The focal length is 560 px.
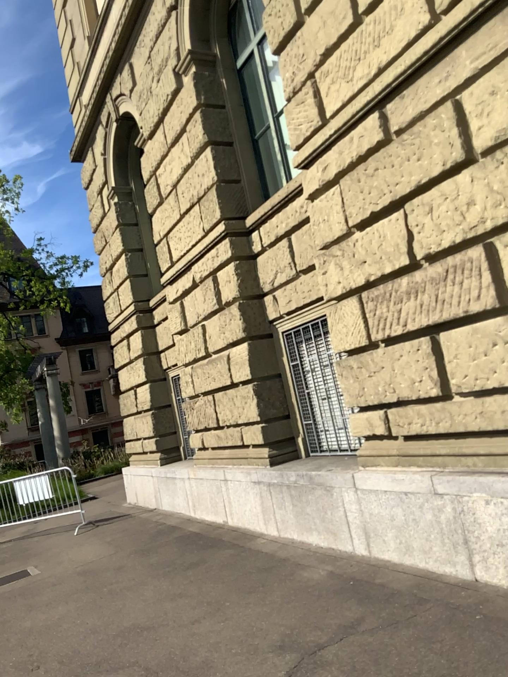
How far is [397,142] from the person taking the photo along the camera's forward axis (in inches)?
168

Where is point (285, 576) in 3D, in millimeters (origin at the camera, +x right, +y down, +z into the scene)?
(275, 2043, 4664)

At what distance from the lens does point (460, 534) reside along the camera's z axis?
3.80m

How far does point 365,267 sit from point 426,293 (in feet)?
2.35

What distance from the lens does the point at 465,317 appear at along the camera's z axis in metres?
3.81

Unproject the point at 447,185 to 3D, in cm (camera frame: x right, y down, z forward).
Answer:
(134, -101, 386)

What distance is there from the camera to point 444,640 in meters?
3.10

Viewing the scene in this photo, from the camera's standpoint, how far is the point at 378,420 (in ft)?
15.4

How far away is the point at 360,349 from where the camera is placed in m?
4.82

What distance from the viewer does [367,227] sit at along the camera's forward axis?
4621 mm

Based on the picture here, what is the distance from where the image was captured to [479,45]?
3.57 meters

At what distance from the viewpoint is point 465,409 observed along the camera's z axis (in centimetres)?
392

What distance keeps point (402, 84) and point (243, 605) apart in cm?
416

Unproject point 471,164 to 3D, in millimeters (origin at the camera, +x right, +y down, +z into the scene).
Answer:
(1437, -1101, 3689)

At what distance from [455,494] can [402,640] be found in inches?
43.3
